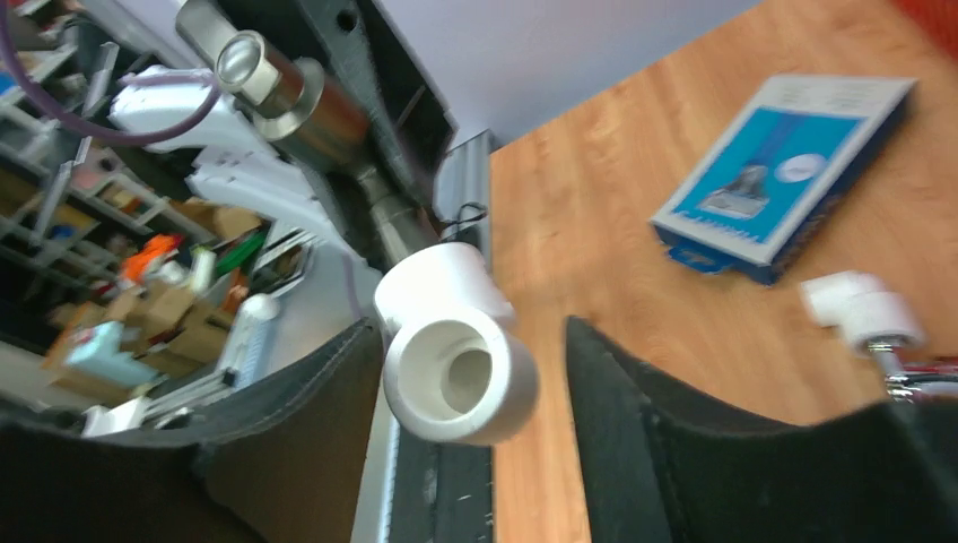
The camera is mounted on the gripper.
> Compared with the right side of the image, does the left side show less or more of the blue-and-white box seen at (x=740, y=217)?
less
> If you cut the picture in two and binned the half with the blue-and-white box seen at (x=740, y=217), which half, left or right, did you bin?
right
